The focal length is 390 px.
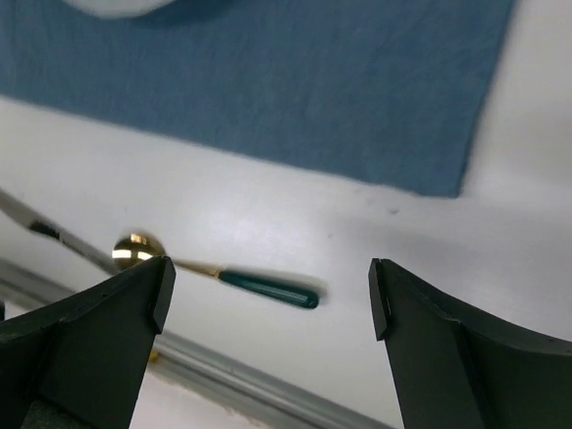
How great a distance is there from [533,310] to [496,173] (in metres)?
0.091

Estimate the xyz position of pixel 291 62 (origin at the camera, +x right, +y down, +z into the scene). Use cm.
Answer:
(0.4, -9.8, 24.9)

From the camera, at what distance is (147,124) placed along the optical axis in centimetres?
29.7

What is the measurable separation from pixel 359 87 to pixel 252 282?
0.529 feet

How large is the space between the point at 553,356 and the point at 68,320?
92 mm

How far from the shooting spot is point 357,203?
26.2 centimetres

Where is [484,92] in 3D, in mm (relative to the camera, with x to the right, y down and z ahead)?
(112, -69, 216)

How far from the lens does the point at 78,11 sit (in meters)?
0.297

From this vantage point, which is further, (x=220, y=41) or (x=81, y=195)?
(x=81, y=195)

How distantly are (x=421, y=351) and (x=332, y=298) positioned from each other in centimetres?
18.9

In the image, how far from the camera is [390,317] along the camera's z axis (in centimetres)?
13.0

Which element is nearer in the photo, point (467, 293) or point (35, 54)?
point (467, 293)

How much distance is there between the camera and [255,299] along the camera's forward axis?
1.017 ft

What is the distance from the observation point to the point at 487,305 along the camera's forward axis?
0.249 meters

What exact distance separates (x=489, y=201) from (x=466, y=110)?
0.057m

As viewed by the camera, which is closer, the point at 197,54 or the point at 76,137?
the point at 197,54

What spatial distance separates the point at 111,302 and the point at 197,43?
0.717ft

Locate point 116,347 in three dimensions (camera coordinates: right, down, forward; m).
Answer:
(-0.047, 0.037, 0.106)

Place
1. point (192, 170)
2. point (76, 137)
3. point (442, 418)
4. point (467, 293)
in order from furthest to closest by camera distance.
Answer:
point (76, 137) > point (192, 170) > point (467, 293) > point (442, 418)

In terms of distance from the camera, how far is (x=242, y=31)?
255 mm

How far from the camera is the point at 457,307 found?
0.309 ft

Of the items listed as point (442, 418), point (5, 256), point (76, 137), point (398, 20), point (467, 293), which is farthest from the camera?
point (5, 256)

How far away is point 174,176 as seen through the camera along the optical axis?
0.308 m
